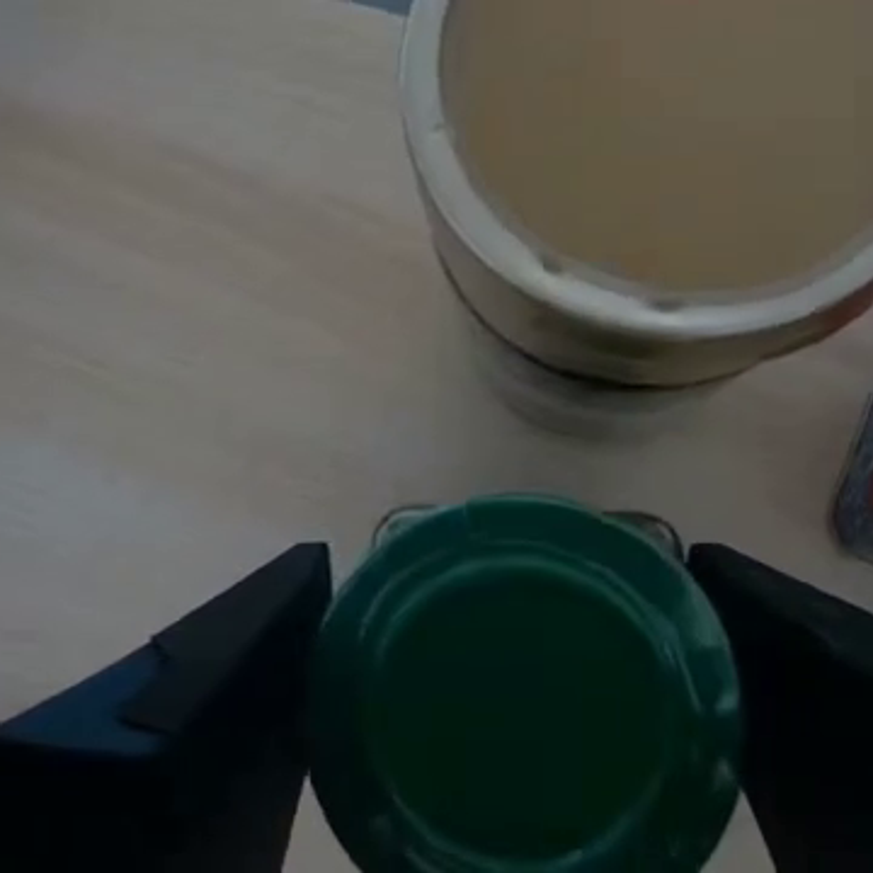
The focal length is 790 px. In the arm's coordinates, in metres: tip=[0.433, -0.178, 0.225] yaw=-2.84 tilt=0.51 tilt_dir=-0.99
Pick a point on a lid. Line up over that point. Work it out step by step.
Lid: pixel (527, 694)
Where the gripper would land: (508, 574)
Offset right in the image: about 0.003 m
Offset up in the image: about -0.010 m
Image right, in the arm's axes = (cos(yaw), sin(yaw)) = (cos(-2.84), sin(-2.84)) = (-0.955, -0.297)
Image up, in the arm's axes = (-sin(yaw), cos(yaw)) = (0.297, -0.955)
Move = offset right * image right + offset up * image up = 0.003 * (-0.955, -0.297) + (-0.010) * (0.297, -0.955) = (-0.006, 0.009) m
Goal = tip + move = (0.433, -0.178) + (-0.006, 0.009) = (0.427, -0.169) m
Length of the move = sqrt((-0.006)^2 + 0.009^2) = 0.011 m
Lined up already (within 0.02 m)? 0.011 < 0.02, so yes
